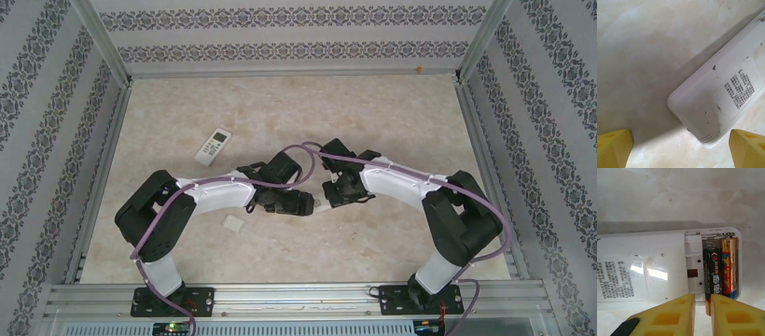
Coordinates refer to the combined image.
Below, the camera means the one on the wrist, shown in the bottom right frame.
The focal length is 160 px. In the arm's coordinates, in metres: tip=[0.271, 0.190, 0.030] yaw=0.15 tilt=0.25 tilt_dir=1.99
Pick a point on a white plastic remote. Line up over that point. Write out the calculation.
White plastic remote: at (635, 272)
Where the gripper would land: (703, 294)
Gap right in the picture ≈ -0.043 m
Gap up in the picture ≈ 0.017 m
Picture right, in the arm's axes = (cos(yaw), sin(yaw)) = (cos(0.15), sin(0.15)) = (0.989, 0.149)
Picture up, in the arm's axes = (-sin(yaw), cos(yaw)) = (-0.149, 0.989)
Move = gap right * picture right + gap up * picture up = -0.043 * (0.989, 0.149) + 0.017 * (-0.149, 0.989) = (-0.045, 0.010) m
Target = tip + move = (0.271, 0.190) + (-0.045, 0.010) = (0.226, 0.200) m
Length of the move = sqrt((-0.045)^2 + 0.010^2) = 0.046 m
Lined up already (within 0.02 m)? 0.046 >= 0.02, so no
